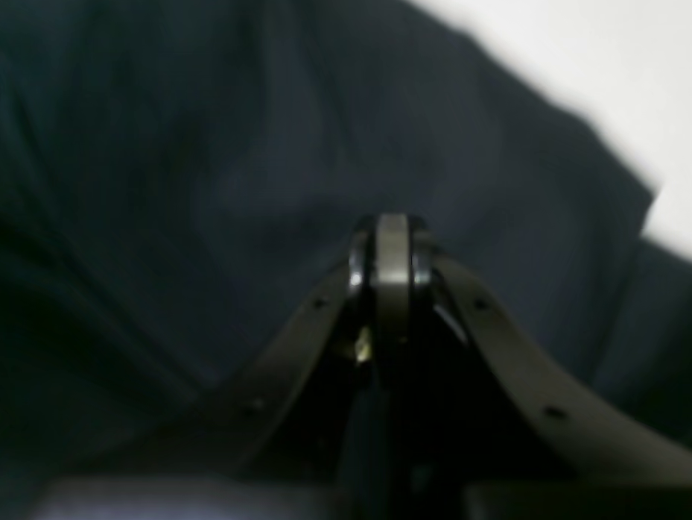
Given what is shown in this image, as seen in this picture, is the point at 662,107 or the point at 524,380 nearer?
the point at 524,380

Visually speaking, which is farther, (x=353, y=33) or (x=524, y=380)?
(x=353, y=33)

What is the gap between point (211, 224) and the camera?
190 millimetres

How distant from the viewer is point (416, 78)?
184mm

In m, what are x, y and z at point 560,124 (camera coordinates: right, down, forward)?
(0.095, -0.060, 0.171)

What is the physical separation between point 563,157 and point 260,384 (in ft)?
0.542

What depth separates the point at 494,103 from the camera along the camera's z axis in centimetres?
17.7

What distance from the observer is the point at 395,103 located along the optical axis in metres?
0.186

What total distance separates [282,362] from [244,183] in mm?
134

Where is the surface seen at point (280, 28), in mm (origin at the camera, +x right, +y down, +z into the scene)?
(-29, -104, 188)

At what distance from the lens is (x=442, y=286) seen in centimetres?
8.9

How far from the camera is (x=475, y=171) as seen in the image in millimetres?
178

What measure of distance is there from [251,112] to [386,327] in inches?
5.28

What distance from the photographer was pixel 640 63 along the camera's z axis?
0.163 meters

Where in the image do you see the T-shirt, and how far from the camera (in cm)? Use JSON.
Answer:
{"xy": [181, 177], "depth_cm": 19.2}

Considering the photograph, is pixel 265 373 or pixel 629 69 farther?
pixel 629 69

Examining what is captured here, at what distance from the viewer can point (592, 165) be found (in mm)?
168

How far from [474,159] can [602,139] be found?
0.056m
